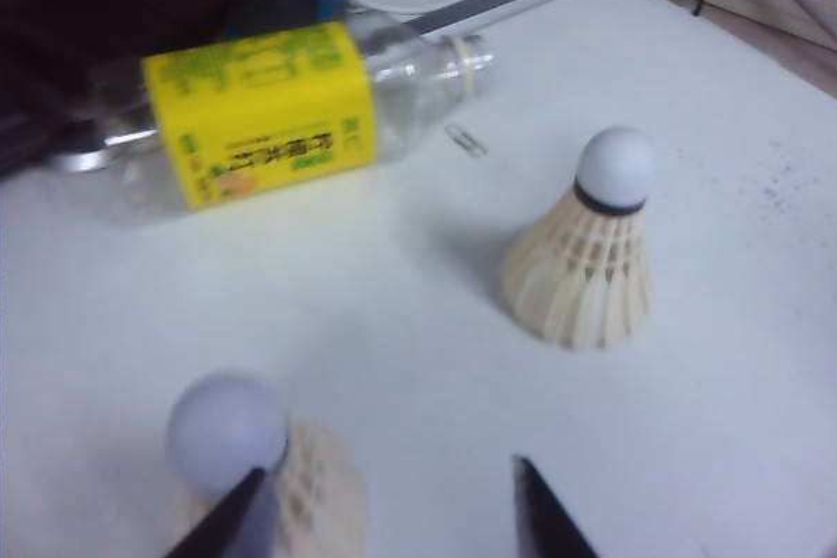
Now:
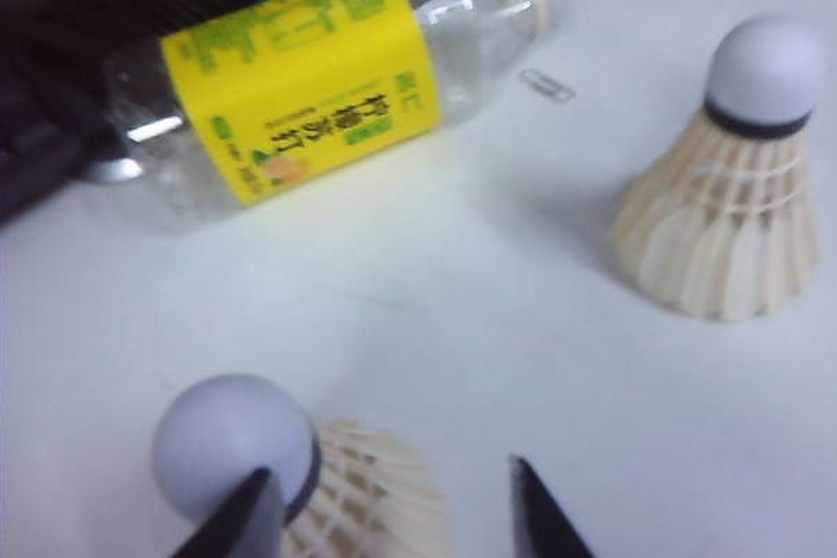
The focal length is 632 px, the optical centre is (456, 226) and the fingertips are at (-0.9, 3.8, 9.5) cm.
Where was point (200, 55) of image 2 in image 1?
[178, 79]
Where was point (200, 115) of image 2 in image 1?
[171, 130]
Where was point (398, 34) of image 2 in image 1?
[350, 86]
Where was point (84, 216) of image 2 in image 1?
[40, 199]
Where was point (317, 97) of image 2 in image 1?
[274, 128]
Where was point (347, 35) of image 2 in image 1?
[307, 81]
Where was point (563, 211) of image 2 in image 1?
[465, 248]
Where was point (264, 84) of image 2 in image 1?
[231, 112]
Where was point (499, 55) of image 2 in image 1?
[430, 111]
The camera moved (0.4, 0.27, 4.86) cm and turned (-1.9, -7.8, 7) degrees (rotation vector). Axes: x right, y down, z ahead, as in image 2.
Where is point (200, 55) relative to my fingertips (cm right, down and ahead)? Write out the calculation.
Same point in image 1: (178, 79)
Lens distortion: small
Corrected for the turn = (178, 79) rotated by (1.9, 7.8, -7) degrees = (258, 93)
Disparity in x = 258 - 200 = 58 px
Pixels from centre = 258 - 456 = -198 px
Depth = (focal length × move right - pixels from centre × move ahead) / disparity = (632 × 0.4 - (-198) × 4.86) / 58 = (252.8 - (-962.28)) / 58 = 1215.08 / 58 = 20.9 cm
Right of the camera = (x - centre x) × depth / focal length = (200 - 456) × 20.9 / 632 = -8.5 cm
Down from the camera = (y - centre y) × depth / focal length = (55 - 226) × 20.9 / 632 = -5.7 cm
From the fingertips = (right, down, depth) - fingertips = (-8.5, -5.7, 20.9) - (-0.9, 3.8, 9.5) = (-7.6, -9.5, 11.4) cm
If I closed now, would that point be between the fingertips? no
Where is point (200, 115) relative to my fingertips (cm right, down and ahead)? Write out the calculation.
Same point in image 1: (171, 130)
Lens distortion: small
Corrected for the turn = (171, 130) rotated by (1.9, 7.8, -7) degrees = (258, 143)
Disparity in x = 258 - 200 = 58 px
Pixels from centre = 258 - 456 = -198 px
Depth = (focal length × move right - pixels from centre × move ahead) / disparity = (632 × 0.4 - (-198) × 4.86) / 58 = (252.8 - (-962.28)) / 58 = 1215.08 / 58 = 20.9 cm
Right of the camera = (x - centre x) × depth / focal length = (200 - 456) × 20.9 / 632 = -8.5 cm
Down from the camera = (y - centre y) × depth / focal length = (115 - 226) × 20.9 / 632 = -3.7 cm
From the fingertips = (right, down, depth) - fingertips = (-8.5, -3.7, 20.9) - (-0.9, 3.8, 9.5) = (-7.6, -7.5, 11.4) cm
If I closed now, would that point be between the fingertips? no
